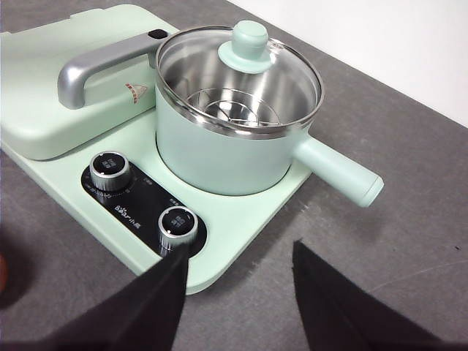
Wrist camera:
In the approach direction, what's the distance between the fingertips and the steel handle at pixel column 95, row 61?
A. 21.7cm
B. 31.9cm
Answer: A
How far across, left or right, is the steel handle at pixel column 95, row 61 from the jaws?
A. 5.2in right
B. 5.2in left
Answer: B
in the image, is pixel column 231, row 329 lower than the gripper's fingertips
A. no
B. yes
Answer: B
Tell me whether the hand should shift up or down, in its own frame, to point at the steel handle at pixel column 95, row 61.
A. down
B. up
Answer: B
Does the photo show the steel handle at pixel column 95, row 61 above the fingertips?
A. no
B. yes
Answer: B
